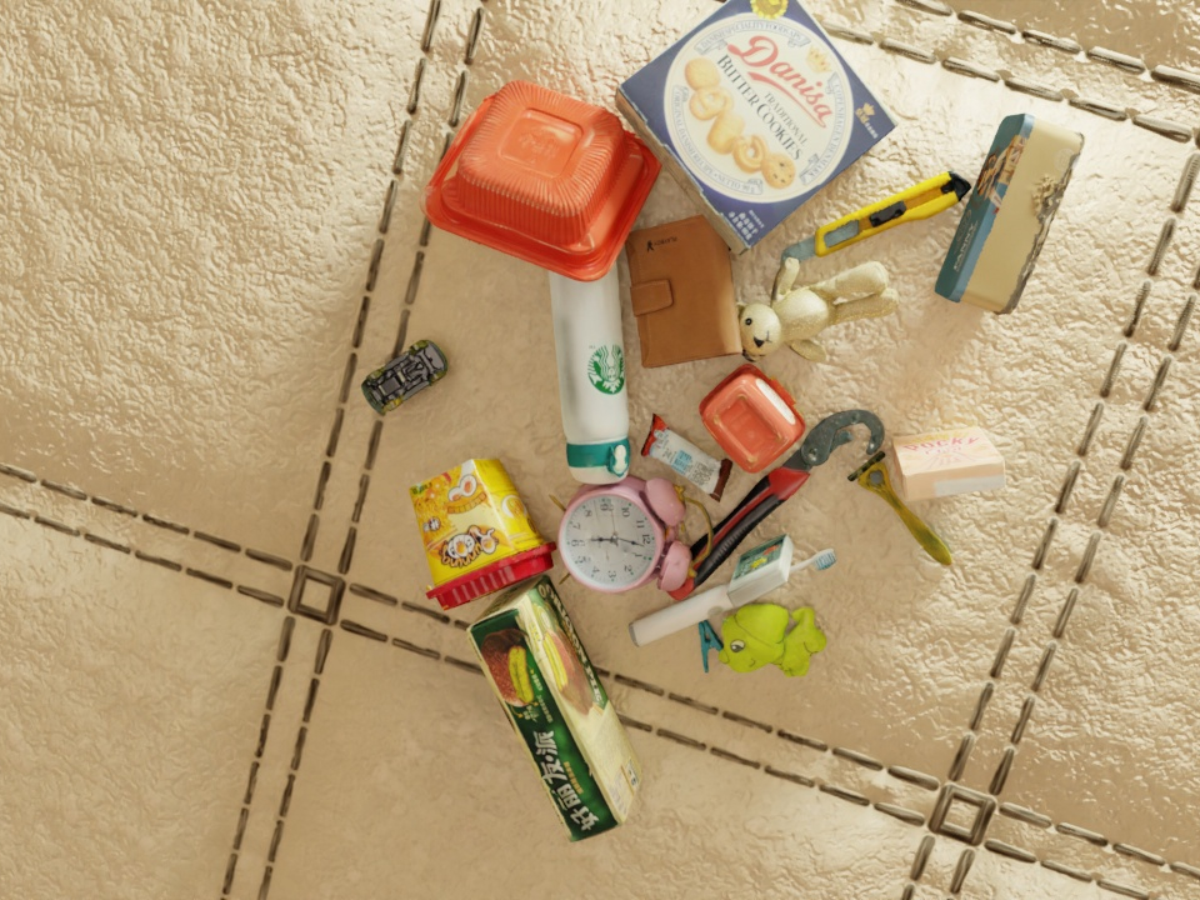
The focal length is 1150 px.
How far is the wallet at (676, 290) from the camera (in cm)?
106.7
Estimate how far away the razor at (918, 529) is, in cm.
110.4
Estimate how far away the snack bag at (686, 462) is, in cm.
110.4
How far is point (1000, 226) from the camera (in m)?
0.98
